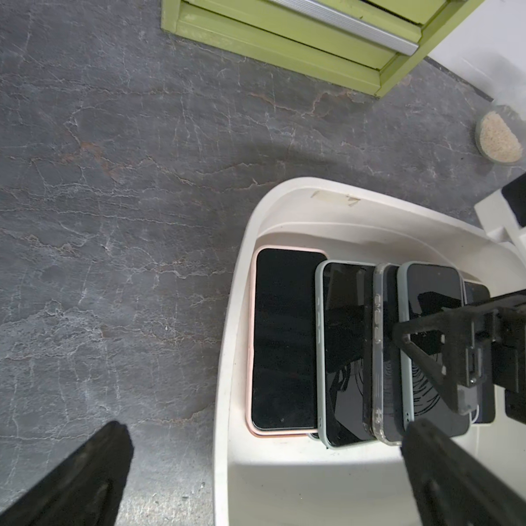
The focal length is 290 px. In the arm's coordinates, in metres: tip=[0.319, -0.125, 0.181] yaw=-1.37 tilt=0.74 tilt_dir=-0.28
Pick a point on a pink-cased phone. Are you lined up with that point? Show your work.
Pink-cased phone: pixel (282, 336)
Where the gripper would land if lowered vertically: (186, 363)
Offset right in the picture ≈ 0.076 m
Offset up in the picture ≈ 0.020 m
Picture right, in the arm's axes = (cos(yaw), sin(yaw)) = (cos(-1.37), sin(-1.37)) = (0.199, -0.980)
Picture up, in the arm's axes = (-sin(yaw), cos(yaw)) = (0.980, 0.199)
Move = offset right × picture right + offset up × picture up = 0.076 × (0.199, -0.980) + 0.020 × (0.980, 0.199) = (0.035, -0.070) m
New position = tip + move = (0.319, -0.125) + (0.035, -0.070) = (0.354, -0.195) m
Distance to move = √(0.035² + (-0.070)²) = 0.078 m
Lined up (within 0.02 m)? 0.078 ≥ 0.02, so no
